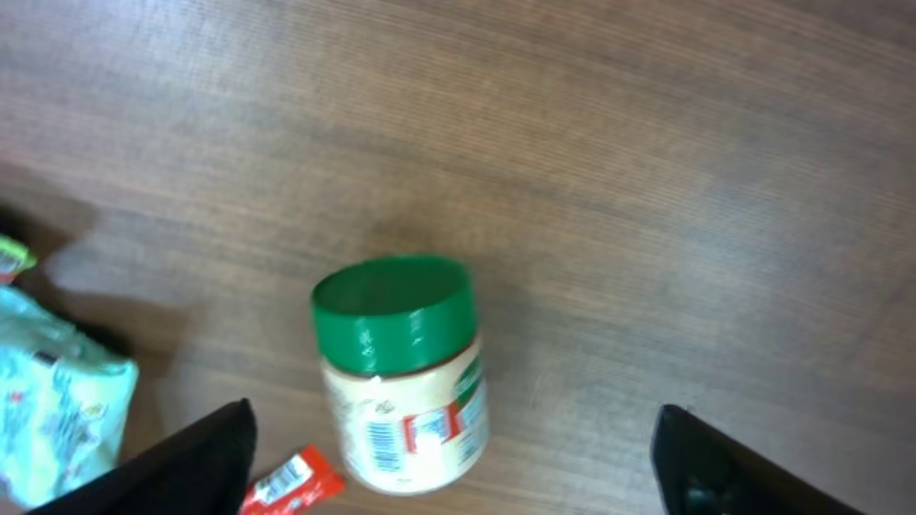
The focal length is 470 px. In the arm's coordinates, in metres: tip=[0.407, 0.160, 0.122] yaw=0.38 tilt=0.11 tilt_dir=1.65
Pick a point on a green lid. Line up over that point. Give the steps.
Green lid: at (367, 344)
Where the gripper would land: (446, 277)
Offset right in the image ≈ -0.028 m
Offset up in the image ≈ -0.018 m
Image right, in the arm's axes = (cos(yaw), sin(yaw)) = (cos(0.38), sin(0.38)) = (0.929, 0.371)
Image up, in the arm's axes = (-sin(yaw), cos(yaw)) = (-0.371, 0.929)
Move = offset right × image right + offset up × image up = -0.028 × (0.929, 0.371) + (-0.018) × (-0.371, 0.929) = (-0.019, -0.027) m
Goal = tip + move = (0.407, 0.160) + (-0.019, -0.027) = (0.388, 0.133) m
Distance to move = √((-0.019)² + (-0.027)²) = 0.033 m
Lined up before the move (within 0.02 m)? 0.033 ≥ 0.02, so no
